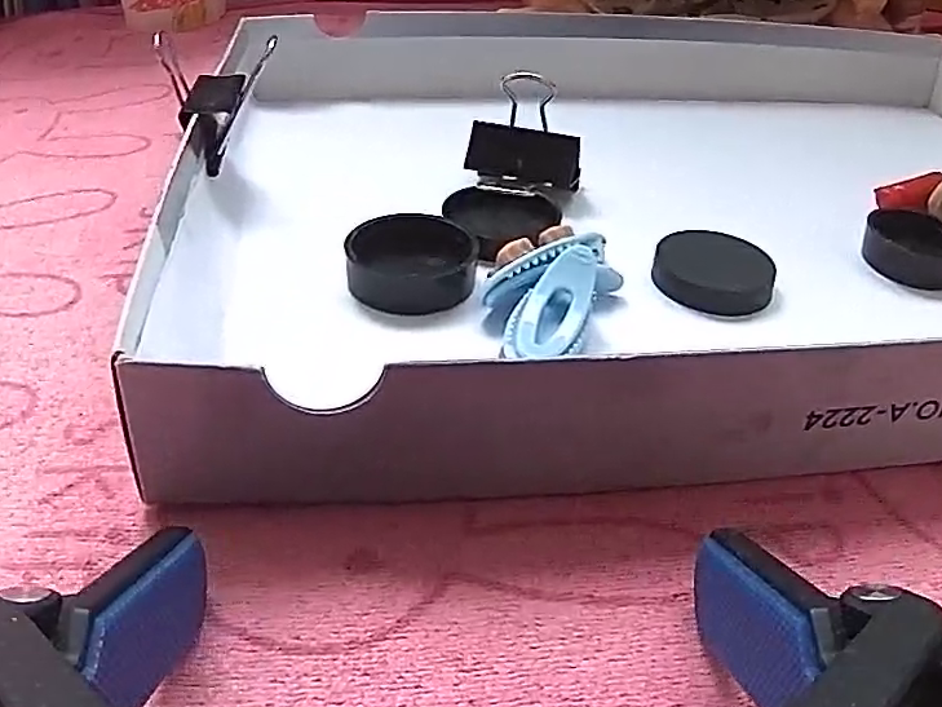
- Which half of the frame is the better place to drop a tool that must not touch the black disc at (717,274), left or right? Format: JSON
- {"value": "left"}
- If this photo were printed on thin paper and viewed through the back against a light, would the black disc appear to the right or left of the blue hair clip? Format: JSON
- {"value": "left"}
